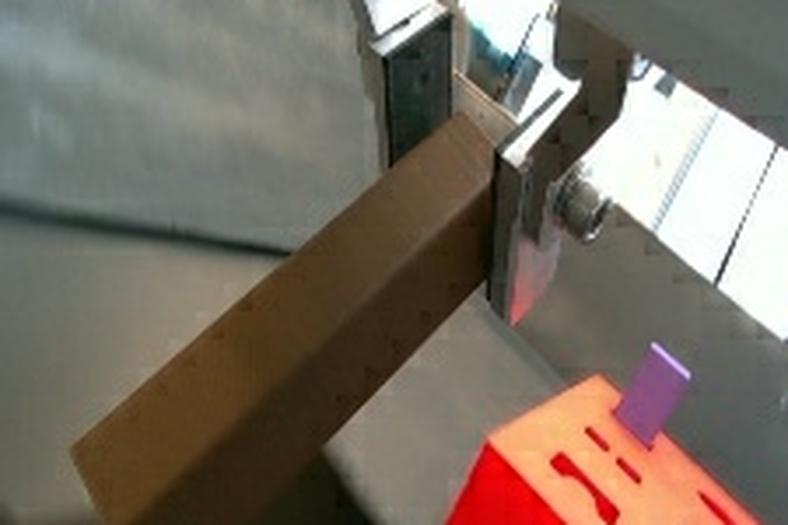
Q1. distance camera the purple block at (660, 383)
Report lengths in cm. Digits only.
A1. 39.8

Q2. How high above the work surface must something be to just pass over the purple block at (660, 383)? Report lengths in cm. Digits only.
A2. 9.2

